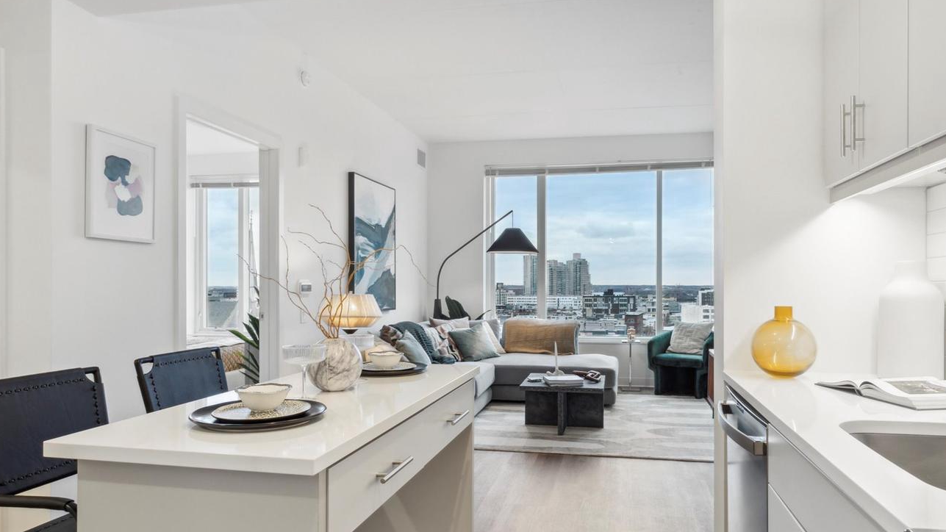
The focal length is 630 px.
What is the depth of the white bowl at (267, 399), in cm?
140.3
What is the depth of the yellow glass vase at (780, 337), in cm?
197.2
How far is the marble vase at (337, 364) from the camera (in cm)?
177.3
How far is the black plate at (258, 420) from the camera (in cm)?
137.7
